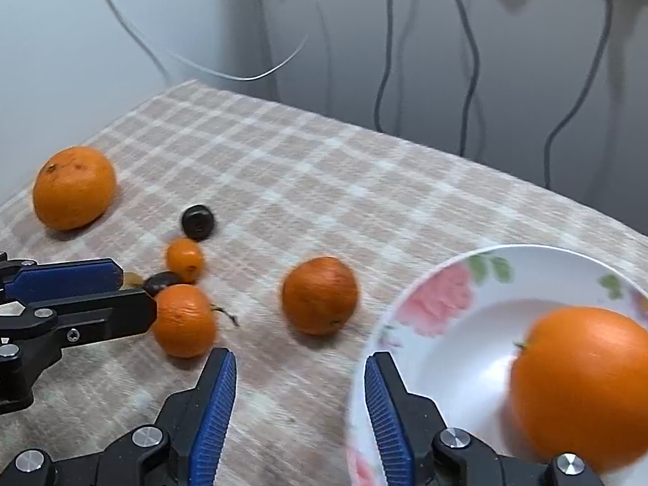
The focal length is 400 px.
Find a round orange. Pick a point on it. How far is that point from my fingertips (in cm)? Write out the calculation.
Where the fingertips would meet: pixel (299, 371), depth: about 12.9 cm
Round orange: pixel (320, 291), depth: about 18.2 cm
Forward = object depth - fingertip depth = 18.2 - 12.9 = 5.3 cm
Right of the fingertips: about 1.0 cm
Down from the fingertips: about -2.3 cm
Total distance = sqrt(forward^2 + right^2 + down^2) = sqrt(5.3^2 + 1.0^2 + (-2.3)^2) = 5.9 cm
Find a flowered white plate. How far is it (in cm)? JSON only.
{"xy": [450, 332], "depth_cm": 17.4}
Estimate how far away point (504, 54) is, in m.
0.353
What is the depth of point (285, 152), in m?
0.318
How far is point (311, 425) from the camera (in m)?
0.172
